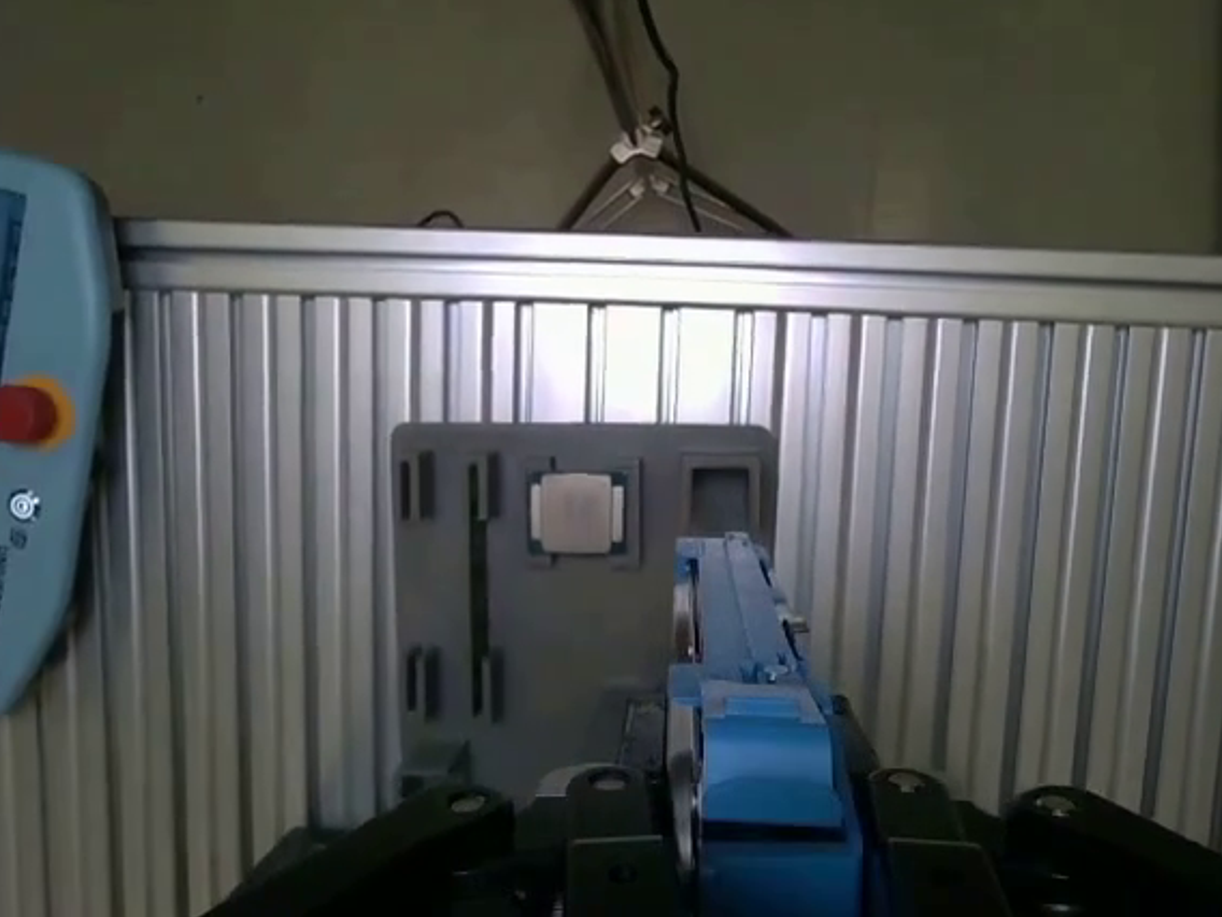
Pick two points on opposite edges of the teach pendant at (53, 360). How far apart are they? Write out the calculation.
Actual span ≈ 25.0 cm
Edge pixels: (53, 164), (53, 644)
Apparent span = 644 - 164 = 480 px
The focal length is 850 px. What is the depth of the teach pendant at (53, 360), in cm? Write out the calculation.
Distance = focal length × actual span / apparent span = 850 × 25.0 / 480 = 44.3 cm
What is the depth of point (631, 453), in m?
0.45
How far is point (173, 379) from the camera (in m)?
0.47
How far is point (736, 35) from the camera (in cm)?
120.5
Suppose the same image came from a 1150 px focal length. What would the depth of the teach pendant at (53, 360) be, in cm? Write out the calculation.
Distance = focal length × actual span / apparent span = 1150 × 25.0 / 480 = 59.9 cm
